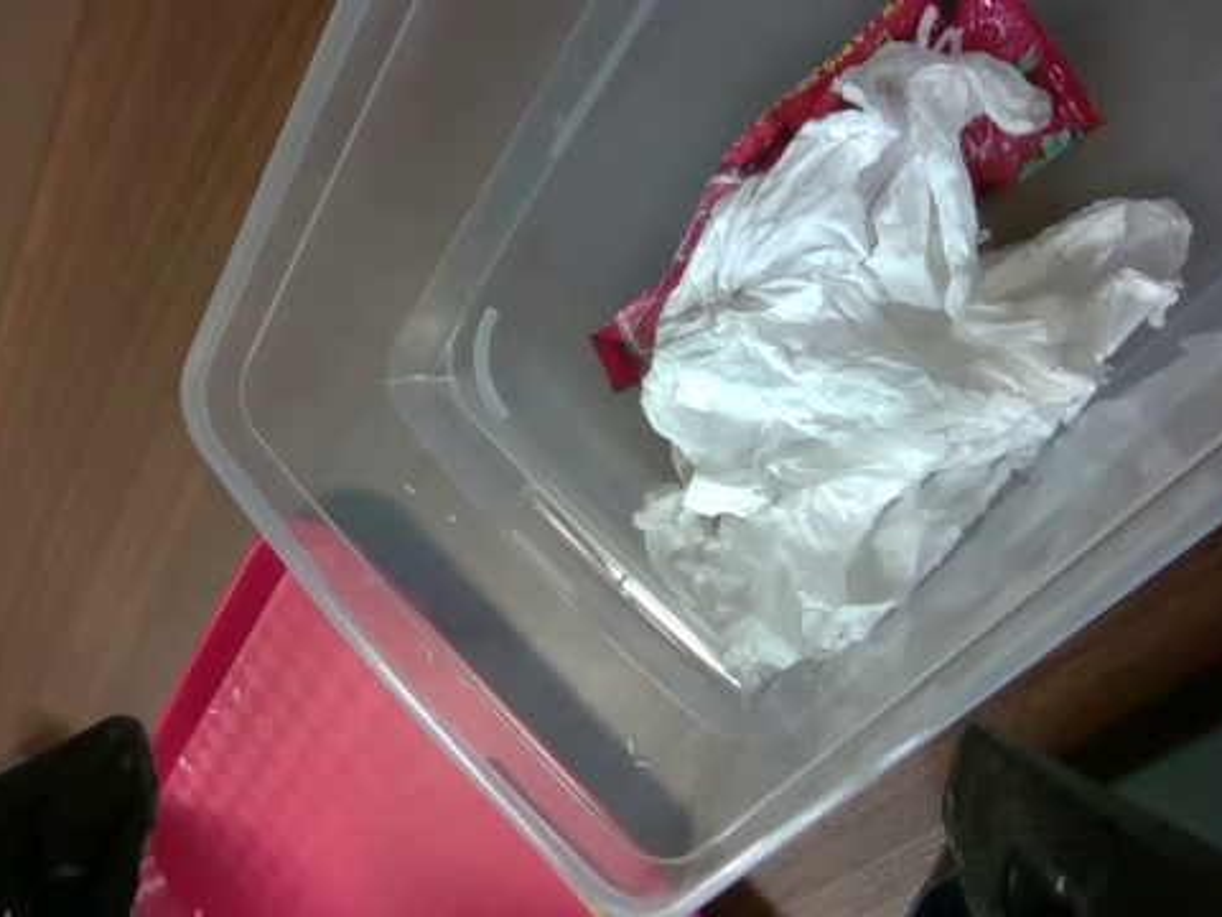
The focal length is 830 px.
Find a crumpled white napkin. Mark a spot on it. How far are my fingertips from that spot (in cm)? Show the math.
Where the fingertips would meet: pixel (547, 759), depth ≈ 9.5 cm
Crumpled white napkin: pixel (892, 406), depth ≈ 19.2 cm
Ahead = object depth - fingertip depth = 19.2 - 9.5 = 9.7 cm
Right of the fingertips ≈ 8.0 cm
Down from the fingertips ≈ -4.6 cm
Distance = sqrt(ahead^2 + right^2 + down^2) = sqrt(9.7^2 + 8.0^2 + (-4.6)^2) = 13.4 cm
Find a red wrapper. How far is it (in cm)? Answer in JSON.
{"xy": [625, 342], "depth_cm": 24.8}
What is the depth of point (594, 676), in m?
0.30
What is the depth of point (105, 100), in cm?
37.4
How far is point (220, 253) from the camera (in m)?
0.36
